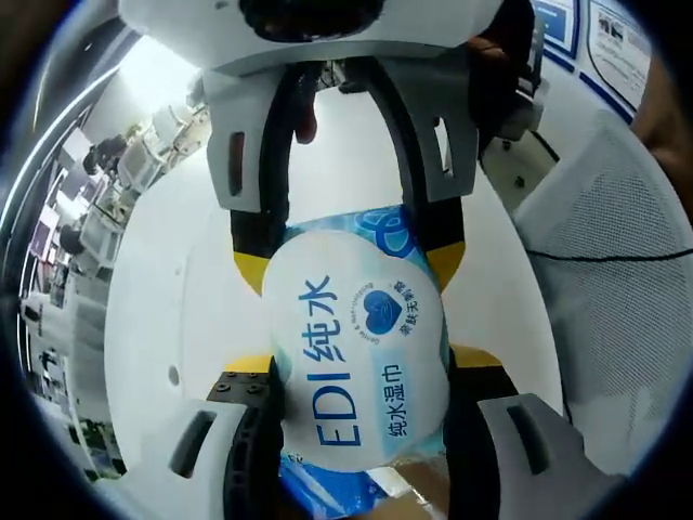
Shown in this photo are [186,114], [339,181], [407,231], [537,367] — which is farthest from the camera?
[186,114]

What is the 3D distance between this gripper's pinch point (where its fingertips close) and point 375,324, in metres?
0.047

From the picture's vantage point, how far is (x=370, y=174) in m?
0.349

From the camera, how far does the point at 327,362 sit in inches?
3.23

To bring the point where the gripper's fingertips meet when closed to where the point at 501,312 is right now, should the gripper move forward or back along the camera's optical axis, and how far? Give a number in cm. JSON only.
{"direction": "forward", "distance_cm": 9.8}

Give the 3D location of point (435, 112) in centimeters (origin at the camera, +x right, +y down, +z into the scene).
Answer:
(2.7, -4.8, 6.5)

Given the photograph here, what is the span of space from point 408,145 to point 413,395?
0.308ft

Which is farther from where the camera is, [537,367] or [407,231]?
[537,367]

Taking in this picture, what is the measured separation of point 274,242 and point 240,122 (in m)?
0.055

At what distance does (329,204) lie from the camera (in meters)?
0.342

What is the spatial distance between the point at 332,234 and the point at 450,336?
20.0cm

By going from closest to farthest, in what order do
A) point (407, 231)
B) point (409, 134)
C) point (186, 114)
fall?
point (409, 134) → point (407, 231) → point (186, 114)

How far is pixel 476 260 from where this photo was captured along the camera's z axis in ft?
0.840

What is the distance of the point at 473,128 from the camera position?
6.8 centimetres

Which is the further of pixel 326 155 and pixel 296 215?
pixel 326 155

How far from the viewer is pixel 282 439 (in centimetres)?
6.6

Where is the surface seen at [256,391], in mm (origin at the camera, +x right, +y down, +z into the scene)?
(-35, 49, 64)

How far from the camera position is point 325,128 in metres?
0.439

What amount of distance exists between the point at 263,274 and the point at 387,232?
0.206 feet

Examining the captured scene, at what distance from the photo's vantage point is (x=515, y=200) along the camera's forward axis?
1.017m

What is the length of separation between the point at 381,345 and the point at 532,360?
0.242 meters

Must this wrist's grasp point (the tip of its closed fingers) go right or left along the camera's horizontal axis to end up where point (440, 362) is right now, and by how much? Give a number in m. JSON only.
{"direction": "right", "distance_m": 0.036}

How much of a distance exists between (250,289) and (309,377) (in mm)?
269

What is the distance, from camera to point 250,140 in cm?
7.1

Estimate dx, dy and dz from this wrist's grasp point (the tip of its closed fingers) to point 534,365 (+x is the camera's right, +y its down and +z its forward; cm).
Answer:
(21.2, 8.3, 5.9)

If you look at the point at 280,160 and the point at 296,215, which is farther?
the point at 296,215

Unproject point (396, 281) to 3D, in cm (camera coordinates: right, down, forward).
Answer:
(1.6, 1.2, 9.0)
